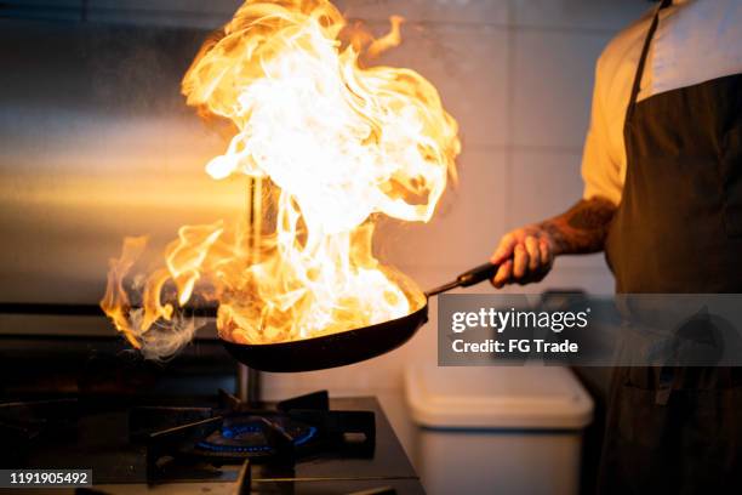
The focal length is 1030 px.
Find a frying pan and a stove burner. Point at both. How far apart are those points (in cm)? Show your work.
Frying pan: pixel (348, 339), depth ~ 146.0 cm
Stove burner: pixel (251, 432), depth ~ 156.0 cm
Gap in the image plane ~ 21.2 cm
Depth gap = 156.0 - 146.0 = 10.0 cm
Straight-line distance = sqrt(gap in the image plane**2 + depth gap**2) = sqrt(21.2**2 + 10.0**2) = 23.4 cm
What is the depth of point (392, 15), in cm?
197.9
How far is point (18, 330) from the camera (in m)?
1.86
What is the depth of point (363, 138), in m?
1.62
